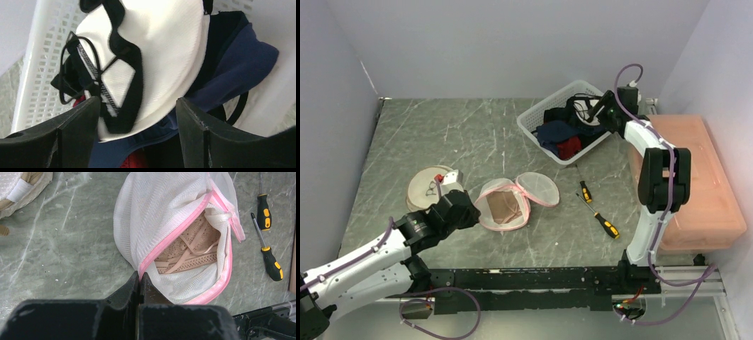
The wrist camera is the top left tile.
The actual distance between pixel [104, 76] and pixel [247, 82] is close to 116 mm.
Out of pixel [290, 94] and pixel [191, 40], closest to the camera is pixel [290, 94].
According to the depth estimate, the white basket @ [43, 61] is 257 mm from the camera.
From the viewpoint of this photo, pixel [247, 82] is 131 mm away.
